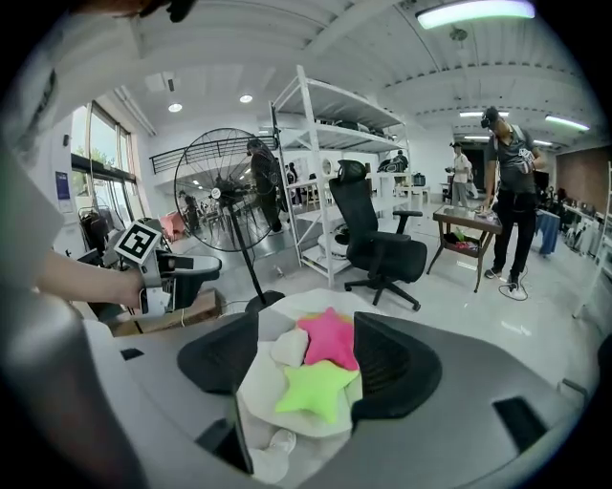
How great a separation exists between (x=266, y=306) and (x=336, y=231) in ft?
3.522

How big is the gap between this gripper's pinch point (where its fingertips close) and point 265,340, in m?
0.859

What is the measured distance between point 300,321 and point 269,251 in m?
1.081

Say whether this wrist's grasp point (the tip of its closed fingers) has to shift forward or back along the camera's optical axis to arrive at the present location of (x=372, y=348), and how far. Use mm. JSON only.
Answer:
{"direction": "back", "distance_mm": 45}

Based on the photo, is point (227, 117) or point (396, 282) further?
point (227, 117)

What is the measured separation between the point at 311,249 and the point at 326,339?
1.293 metres

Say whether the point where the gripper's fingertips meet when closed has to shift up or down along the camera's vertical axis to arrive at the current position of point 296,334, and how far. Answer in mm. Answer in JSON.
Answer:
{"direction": "down", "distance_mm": 414}

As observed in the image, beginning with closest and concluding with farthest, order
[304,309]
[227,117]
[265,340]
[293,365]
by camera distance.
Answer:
[293,365] < [265,340] < [304,309] < [227,117]

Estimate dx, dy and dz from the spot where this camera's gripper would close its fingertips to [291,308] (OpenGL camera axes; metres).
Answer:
(-0.076, -0.421, -0.841)

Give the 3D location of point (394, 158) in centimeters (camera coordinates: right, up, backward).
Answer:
(141.4, 127.2, -184.4)

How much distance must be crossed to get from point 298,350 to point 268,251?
1251 millimetres

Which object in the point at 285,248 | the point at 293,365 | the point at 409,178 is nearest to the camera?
the point at 293,365

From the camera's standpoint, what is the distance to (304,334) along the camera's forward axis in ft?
2.082

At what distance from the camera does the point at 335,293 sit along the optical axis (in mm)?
986

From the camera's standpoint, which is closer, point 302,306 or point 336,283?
point 302,306

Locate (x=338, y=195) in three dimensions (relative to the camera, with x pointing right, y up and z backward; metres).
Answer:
(0.231, 0.297, -0.920)

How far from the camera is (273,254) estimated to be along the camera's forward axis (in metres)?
1.629

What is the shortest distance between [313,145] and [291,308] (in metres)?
1.193

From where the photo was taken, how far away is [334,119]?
1.583 m

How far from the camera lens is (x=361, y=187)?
1.112 meters

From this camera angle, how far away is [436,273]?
1.209 m

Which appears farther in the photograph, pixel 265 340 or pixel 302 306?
pixel 302 306

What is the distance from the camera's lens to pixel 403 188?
2.516 metres

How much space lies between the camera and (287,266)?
175.8 cm

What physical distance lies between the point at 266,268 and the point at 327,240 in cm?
81.0

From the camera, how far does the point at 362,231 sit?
3.361 feet

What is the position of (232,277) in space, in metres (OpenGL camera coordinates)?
(-0.741, -0.396, -1.412)
